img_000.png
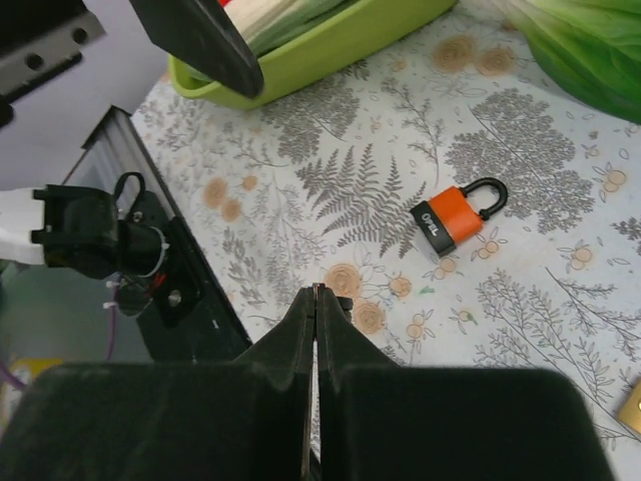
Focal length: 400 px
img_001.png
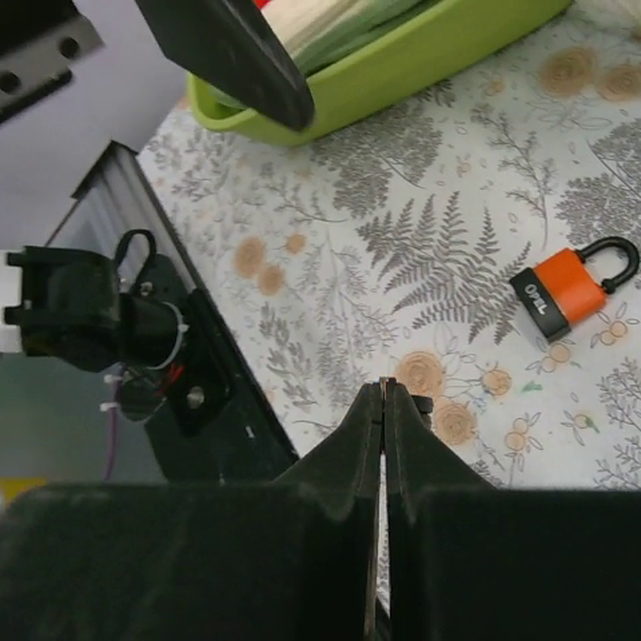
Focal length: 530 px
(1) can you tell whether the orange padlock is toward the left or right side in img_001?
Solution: right
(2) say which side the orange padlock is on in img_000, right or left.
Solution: right
